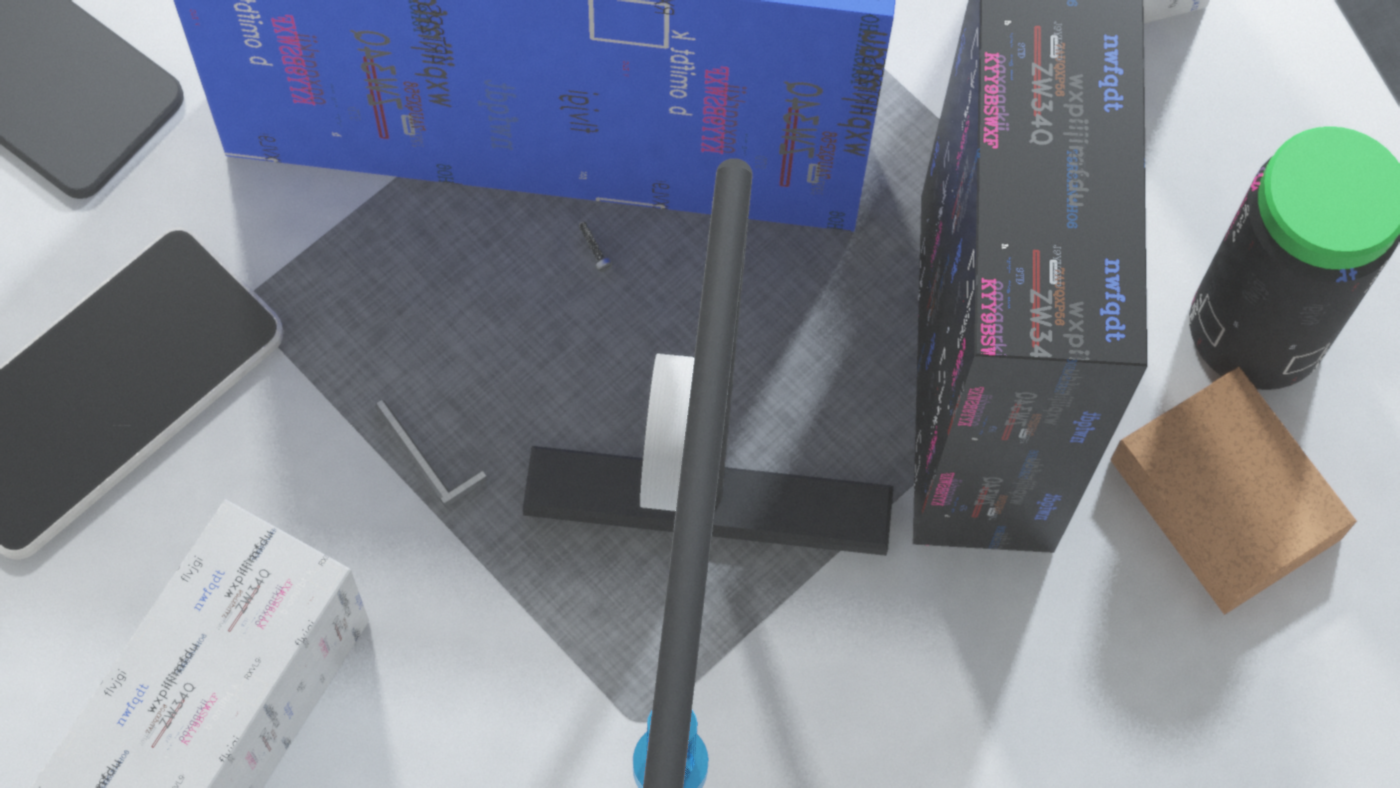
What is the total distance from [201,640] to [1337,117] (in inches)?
22.82

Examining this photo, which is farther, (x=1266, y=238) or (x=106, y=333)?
(x=106, y=333)

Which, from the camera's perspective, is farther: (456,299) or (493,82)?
(456,299)

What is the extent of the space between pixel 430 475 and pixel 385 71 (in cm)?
17.7

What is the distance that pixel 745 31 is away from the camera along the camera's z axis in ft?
3.249

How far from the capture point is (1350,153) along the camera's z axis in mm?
1007

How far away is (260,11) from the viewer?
40.28 inches

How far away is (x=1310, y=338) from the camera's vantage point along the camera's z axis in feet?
3.489

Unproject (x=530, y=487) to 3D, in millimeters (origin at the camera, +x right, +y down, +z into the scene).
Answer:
(-74, 41, 1086)

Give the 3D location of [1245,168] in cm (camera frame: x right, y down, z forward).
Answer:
(25.5, -10.6, 116.5)

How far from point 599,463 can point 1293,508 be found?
0.989 ft

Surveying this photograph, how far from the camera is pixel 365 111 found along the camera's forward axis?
1095 millimetres

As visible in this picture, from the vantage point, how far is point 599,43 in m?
1.014

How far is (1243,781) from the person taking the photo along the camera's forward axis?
105.8cm

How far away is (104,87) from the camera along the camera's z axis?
3.799ft

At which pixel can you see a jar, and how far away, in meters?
(1298, 256), 1.002 meters

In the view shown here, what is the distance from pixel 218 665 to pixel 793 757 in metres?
0.245

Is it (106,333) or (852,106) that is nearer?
(852,106)
